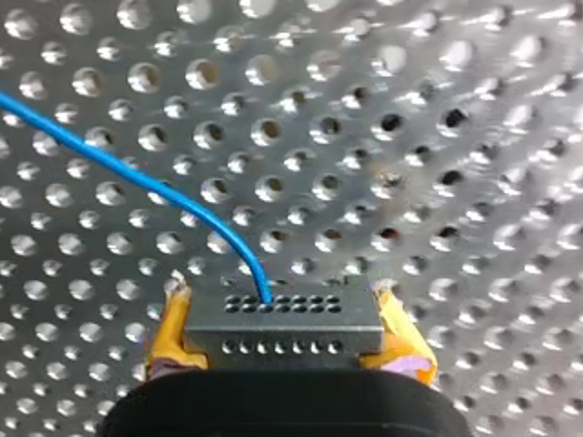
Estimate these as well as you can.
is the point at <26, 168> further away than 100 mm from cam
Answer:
Yep.
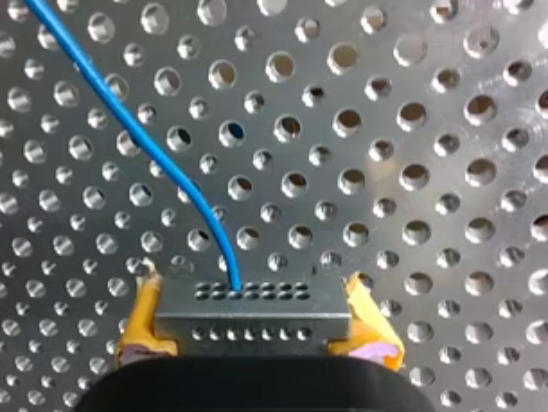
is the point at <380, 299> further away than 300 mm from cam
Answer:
Nope.
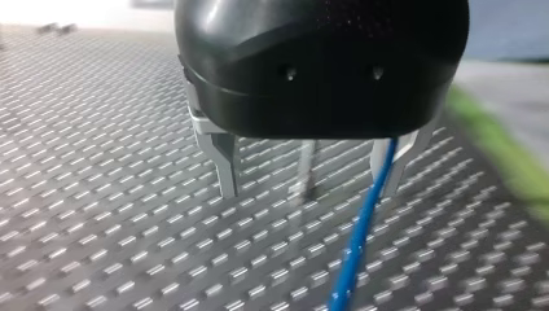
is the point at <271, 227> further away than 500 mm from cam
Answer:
Nope.
